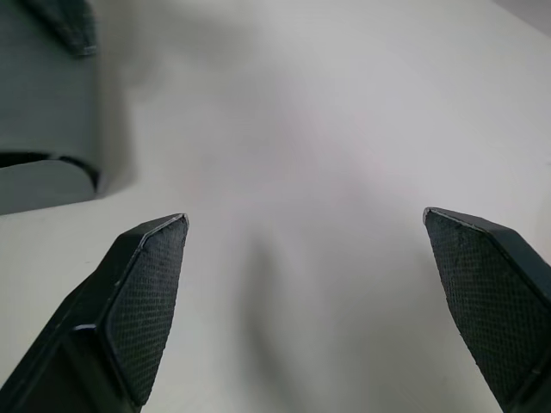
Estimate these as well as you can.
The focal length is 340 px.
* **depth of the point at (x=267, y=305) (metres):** 0.148
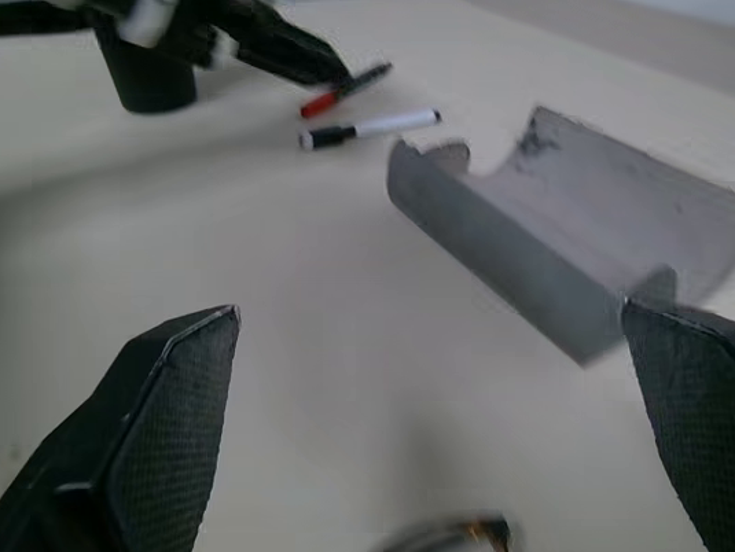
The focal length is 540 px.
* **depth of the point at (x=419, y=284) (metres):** 0.252
